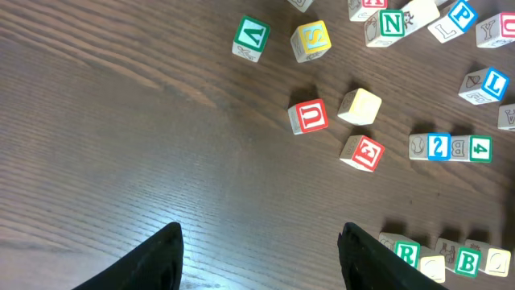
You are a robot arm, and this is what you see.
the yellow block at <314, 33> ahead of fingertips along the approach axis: 9 in.
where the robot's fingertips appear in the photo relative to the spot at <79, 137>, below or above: Below.
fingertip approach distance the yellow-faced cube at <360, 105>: 8 in.
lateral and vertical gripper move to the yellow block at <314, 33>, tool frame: Right by 2 in / up by 2 in.
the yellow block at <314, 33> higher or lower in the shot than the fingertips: Higher.
